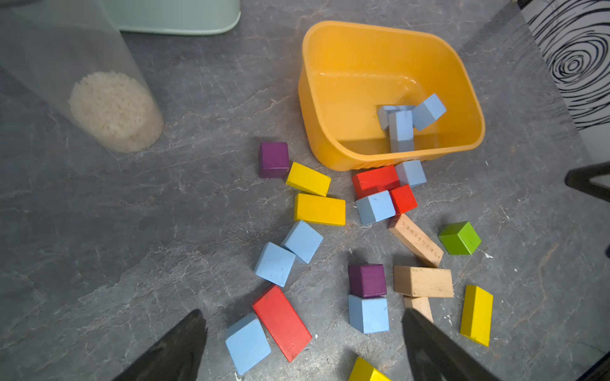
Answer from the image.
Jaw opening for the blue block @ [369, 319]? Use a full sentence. The span of the blue block @ [369, 319] from edge to edge is 0.040m.
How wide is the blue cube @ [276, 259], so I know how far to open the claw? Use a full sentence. To grasp the blue cube @ [276, 259], the gripper must open about 0.031m.
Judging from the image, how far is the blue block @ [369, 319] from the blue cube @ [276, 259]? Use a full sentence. The distance from the blue block @ [369, 319] to the blue cube @ [276, 259] is 0.110m.
